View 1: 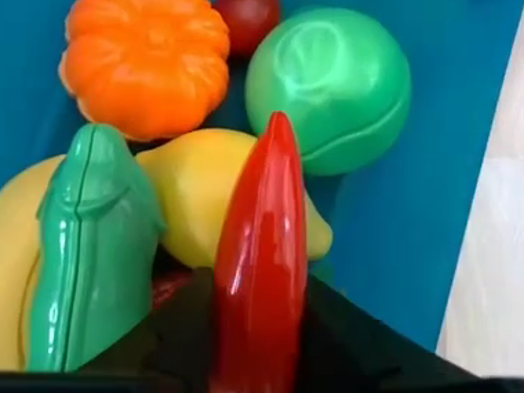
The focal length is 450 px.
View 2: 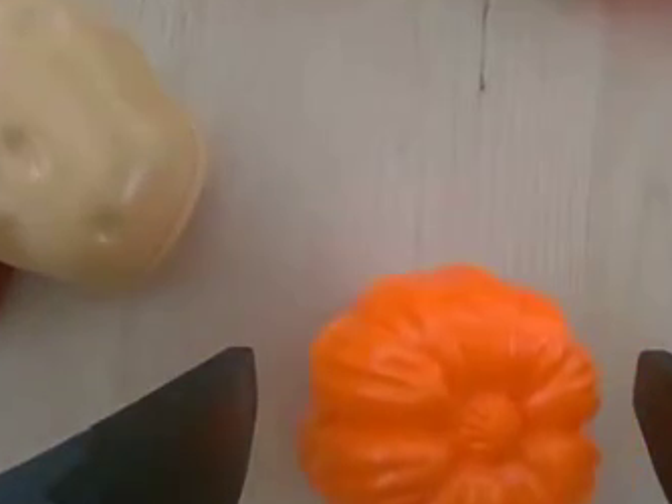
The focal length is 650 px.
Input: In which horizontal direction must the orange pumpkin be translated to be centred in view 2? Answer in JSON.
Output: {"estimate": "left"}
